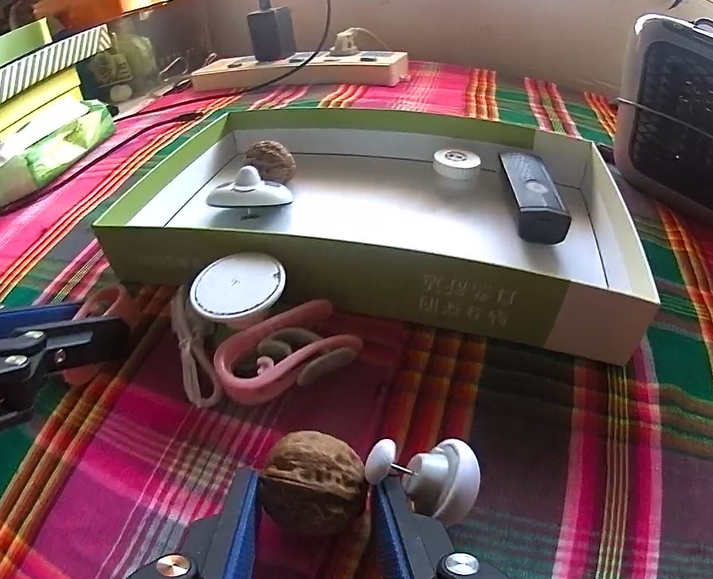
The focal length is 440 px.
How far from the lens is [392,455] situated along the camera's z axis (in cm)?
10.6

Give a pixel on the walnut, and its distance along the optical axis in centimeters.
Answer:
(313, 493), 10.0 centimeters

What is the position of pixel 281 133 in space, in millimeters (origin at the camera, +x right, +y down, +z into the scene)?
(-48, -108, 285)

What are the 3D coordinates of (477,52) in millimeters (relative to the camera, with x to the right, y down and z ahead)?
(172, -337, 534)

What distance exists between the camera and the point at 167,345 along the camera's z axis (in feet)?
0.56

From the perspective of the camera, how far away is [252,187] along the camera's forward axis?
8.51 inches

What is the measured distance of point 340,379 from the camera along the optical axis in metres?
0.15

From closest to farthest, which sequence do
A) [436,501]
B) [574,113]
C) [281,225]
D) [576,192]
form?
[436,501] < [281,225] < [576,192] < [574,113]

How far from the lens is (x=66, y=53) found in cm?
38.9

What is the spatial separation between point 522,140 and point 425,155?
0.205 ft

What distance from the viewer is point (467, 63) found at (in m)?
0.55

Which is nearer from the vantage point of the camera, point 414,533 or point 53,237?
point 414,533

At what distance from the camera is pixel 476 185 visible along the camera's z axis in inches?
9.85

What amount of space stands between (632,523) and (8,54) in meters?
0.72

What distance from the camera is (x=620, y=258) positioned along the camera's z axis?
174mm

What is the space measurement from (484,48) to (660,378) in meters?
0.53

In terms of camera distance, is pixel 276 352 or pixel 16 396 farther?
pixel 276 352

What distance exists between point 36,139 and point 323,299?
0.36 meters
